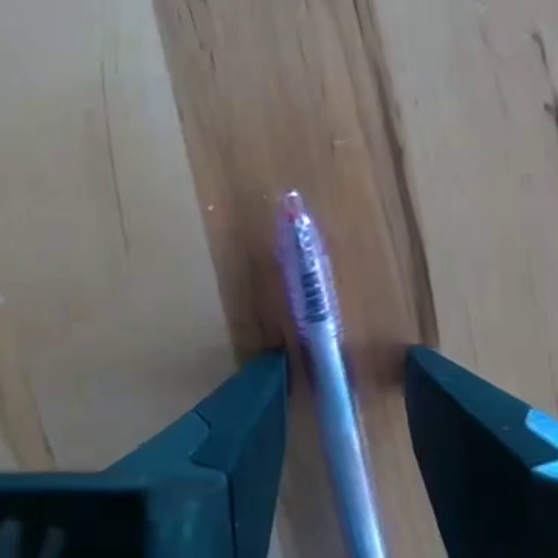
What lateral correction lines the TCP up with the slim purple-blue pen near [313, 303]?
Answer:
Left by 0.008 m
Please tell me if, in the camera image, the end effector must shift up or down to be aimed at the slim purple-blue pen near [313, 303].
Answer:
Up
